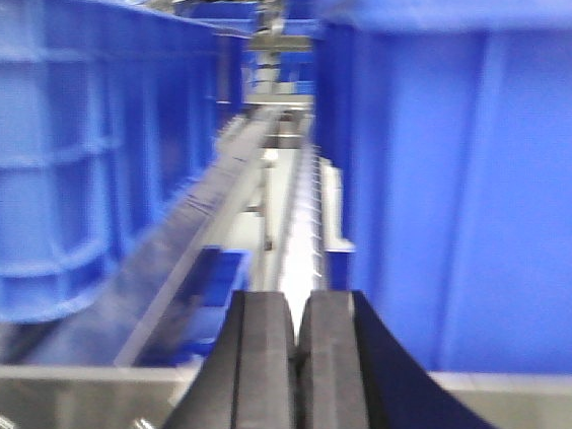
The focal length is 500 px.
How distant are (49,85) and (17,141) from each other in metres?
0.029

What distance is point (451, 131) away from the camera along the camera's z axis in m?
0.191

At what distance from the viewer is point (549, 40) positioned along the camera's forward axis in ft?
0.571

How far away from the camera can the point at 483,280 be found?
21.3 centimetres

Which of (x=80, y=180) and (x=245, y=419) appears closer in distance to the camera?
(x=245, y=419)

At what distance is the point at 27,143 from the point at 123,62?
0.090m

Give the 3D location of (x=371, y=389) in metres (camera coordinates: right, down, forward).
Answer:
(0.014, 0.028, 0.082)

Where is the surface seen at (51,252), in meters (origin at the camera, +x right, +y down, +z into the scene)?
(-0.114, 0.018, 0.248)

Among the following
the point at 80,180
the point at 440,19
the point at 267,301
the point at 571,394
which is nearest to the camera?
the point at 267,301

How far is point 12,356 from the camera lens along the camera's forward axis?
0.799ft

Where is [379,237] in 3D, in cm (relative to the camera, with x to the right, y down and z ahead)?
(4.1, 1.0, 21.6)

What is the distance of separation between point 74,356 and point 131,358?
27 mm

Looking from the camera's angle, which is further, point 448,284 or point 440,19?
point 448,284

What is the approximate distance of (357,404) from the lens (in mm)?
83

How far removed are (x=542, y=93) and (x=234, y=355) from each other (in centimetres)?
15.4

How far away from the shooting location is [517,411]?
0.711 feet

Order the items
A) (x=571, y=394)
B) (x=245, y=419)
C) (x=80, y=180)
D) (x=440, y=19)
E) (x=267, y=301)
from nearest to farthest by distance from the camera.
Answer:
(x=245, y=419), (x=267, y=301), (x=440, y=19), (x=571, y=394), (x=80, y=180)

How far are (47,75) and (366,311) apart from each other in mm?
189

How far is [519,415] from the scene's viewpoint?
0.217m

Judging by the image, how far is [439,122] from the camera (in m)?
0.191

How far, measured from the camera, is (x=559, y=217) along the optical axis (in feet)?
0.653

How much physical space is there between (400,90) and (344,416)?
0.139 meters

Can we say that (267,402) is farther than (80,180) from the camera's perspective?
No
